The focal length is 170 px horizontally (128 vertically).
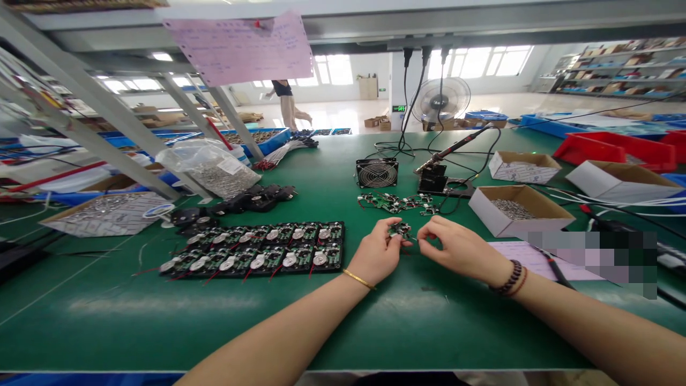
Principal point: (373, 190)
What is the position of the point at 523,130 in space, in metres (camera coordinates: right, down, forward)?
(0.924, -0.487, 1.061)

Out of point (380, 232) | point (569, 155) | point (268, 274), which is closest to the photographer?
point (380, 232)

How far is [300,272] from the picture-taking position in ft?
1.01

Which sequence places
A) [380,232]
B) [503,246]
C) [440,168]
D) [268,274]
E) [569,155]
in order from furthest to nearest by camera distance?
[569,155] → [440,168] → [503,246] → [268,274] → [380,232]

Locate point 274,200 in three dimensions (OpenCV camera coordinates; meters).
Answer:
(-0.277, 0.041, 0.486)

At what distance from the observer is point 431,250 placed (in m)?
0.26

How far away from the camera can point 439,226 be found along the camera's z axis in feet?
0.89

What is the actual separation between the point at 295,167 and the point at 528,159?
2.975ft

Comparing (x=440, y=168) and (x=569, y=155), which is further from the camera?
(x=569, y=155)

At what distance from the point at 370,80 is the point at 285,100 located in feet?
17.80

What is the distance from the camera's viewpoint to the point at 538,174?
51.1 centimetres

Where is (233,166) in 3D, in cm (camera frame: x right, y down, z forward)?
(-41.8, -9.5, 51.7)

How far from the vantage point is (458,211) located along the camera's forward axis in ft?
1.43

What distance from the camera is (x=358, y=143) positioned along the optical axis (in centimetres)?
369.1

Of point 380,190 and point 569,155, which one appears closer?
point 380,190

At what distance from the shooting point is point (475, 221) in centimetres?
41.0

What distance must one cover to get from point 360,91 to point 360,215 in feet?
29.31

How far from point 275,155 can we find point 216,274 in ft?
2.05

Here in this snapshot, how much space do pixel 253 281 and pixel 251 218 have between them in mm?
222

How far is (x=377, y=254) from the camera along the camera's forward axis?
0.25 m

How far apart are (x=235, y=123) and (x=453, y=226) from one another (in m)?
0.83

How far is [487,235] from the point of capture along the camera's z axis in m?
0.38
